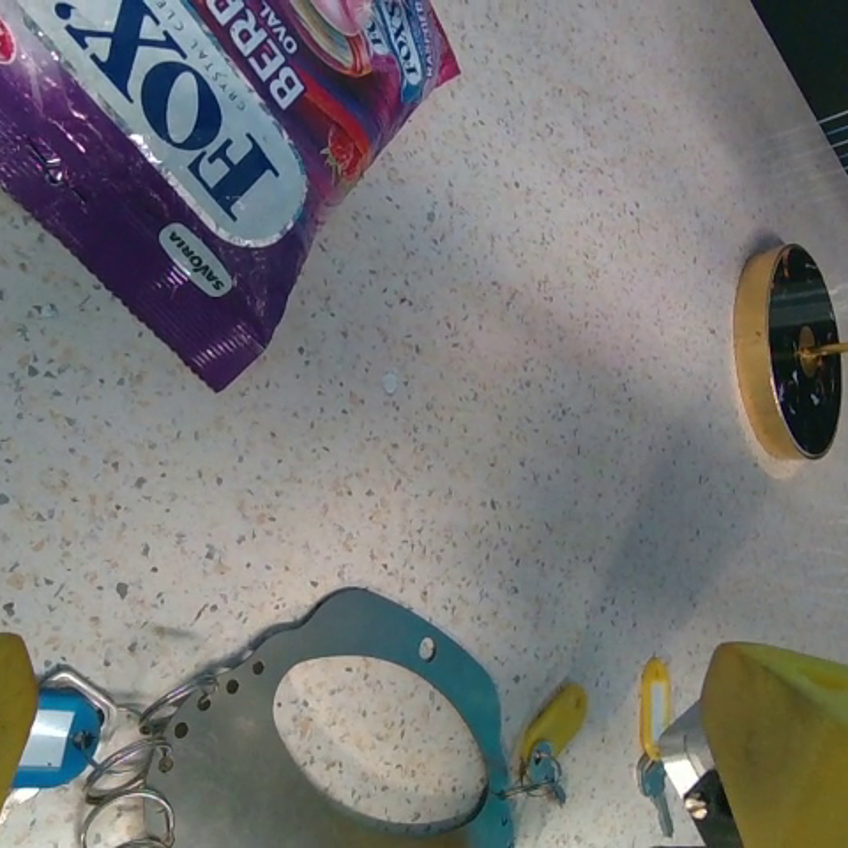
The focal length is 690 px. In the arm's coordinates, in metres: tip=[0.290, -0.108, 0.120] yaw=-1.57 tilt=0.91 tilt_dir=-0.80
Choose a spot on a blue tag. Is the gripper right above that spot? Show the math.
Blue tag: at (57, 742)
Going straight down, the gripper lands at: (77, 592)
Error right in the picture ≈ -0.005 m
Error up in the picture ≈ -0.036 m
Picture right, in the arm's axes = (cos(yaw), sin(yaw)) = (cos(-1.57), sin(-1.57)) = (0.001, -1.000)
Picture up, in the arm's axes = (-sin(yaw), cos(yaw)) = (1.000, 0.001)
Move = error right × picture right + error up × picture up = -0.005 × (0.001, -1.000) + (-0.036) × (1.000, 0.001) = (-0.036, 0.005) m
Target = tip + move = (0.290, -0.108) + (-0.036, 0.005) = (0.254, -0.103) m
Length of the move = √((-0.036)² + 0.005²) = 0.036 m
Lined up (within 0.02 m)? 0.036 ≥ 0.02, so no
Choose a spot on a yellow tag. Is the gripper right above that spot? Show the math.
Yellow tag: at (652, 691)
Going straight down, the gripper lands at: (77, 592)
Error right in the picture ≈ 0.291 m
Error up in the picture ≈ -0.075 m
Picture right, in the arm's axes = (cos(yaw), sin(yaw)) = (cos(-1.57), sin(-1.57)) = (0.001, -1.000)
Picture up, in the arm's axes = (-sin(yaw), cos(yaw)) = (1.000, 0.001)
Move = error right × picture right + error up × picture up = 0.291 × (0.001, -1.000) + (-0.075) × (1.000, 0.001) = (-0.075, -0.291) m
Target = tip + move = (0.290, -0.108) + (-0.075, -0.291) = (0.215, -0.399) m
Length of the move = √((-0.075)² + (-0.291)²) = 0.301 m
Lined up (within 0.02 m)? 0.301 ≥ 0.02, so no
